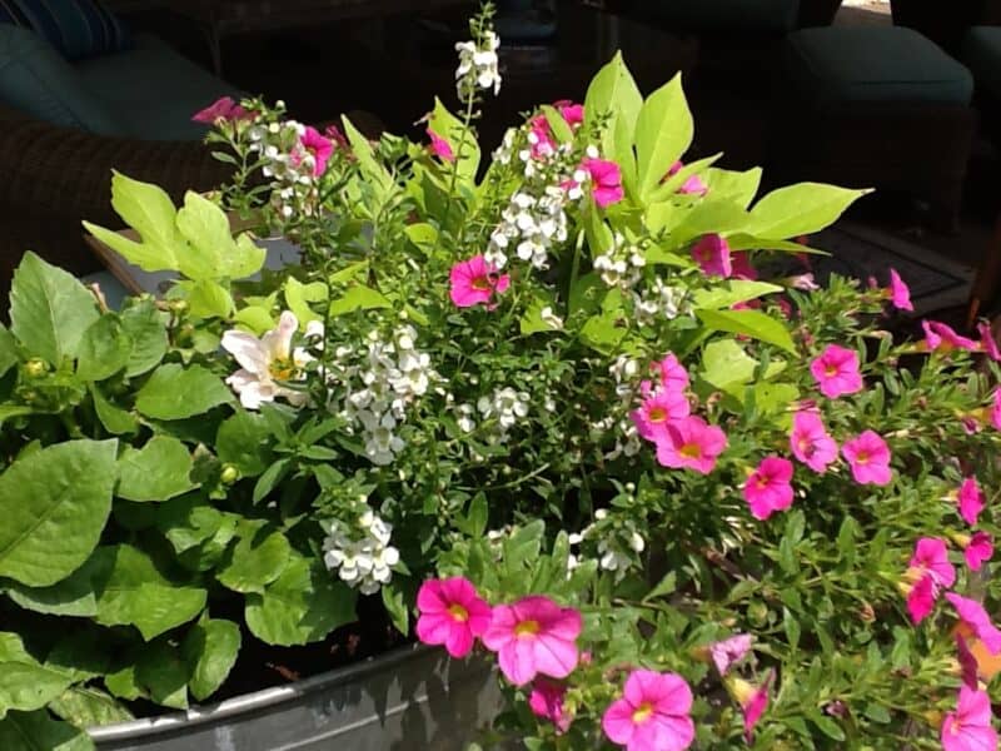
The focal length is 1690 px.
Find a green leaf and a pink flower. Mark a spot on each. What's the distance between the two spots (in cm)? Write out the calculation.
Green leaf: pixel (798, 209), depth: about 83.2 cm
Pink flower: pixel (533, 638), depth: about 67.6 cm
Offset in the image plane: about 23.0 cm
Depth offset = 83.2 - 67.6 = 15.6 cm
Distance = sqrt(offset in the image plane^2 + depth offset^2) = sqrt(23.0^2 + 15.6^2) = 27.8 cm
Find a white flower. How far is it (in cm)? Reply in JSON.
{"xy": [267, 363], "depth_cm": 75.1}
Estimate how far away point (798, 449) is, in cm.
77.2
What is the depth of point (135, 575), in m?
0.729
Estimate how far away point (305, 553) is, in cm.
75.2
